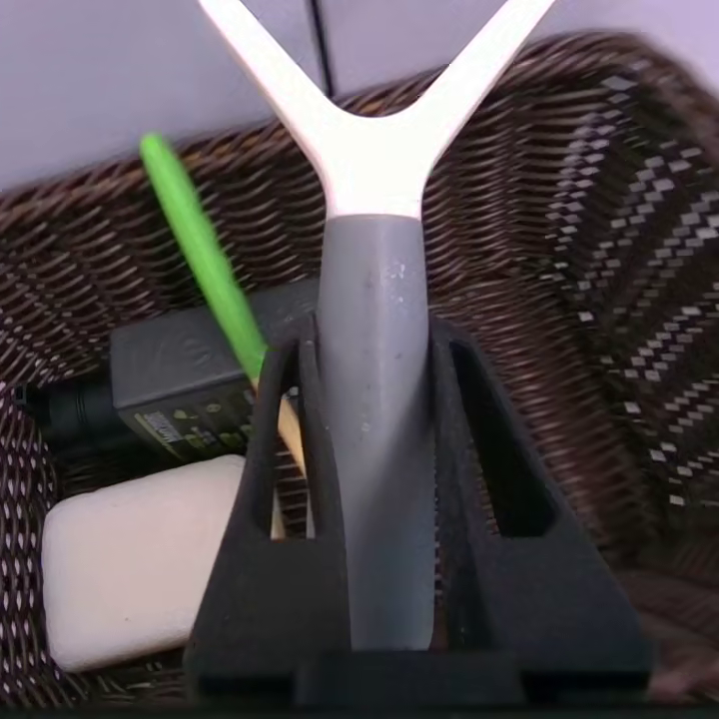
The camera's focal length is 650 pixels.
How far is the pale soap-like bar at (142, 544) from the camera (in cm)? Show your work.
Real size: about 6.4 cm
Edge pixels: (126, 482), (170, 647)
Size in pixels = sqrt((170 - 126)^2 + (647 - 482)^2) = 171 px
Distance from the camera = focal length * real size / size in pixels = 650 * 6.4 / 171 = 24.3 cm
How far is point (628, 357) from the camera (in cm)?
24.6
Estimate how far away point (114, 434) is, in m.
0.242
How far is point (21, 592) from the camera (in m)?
0.238
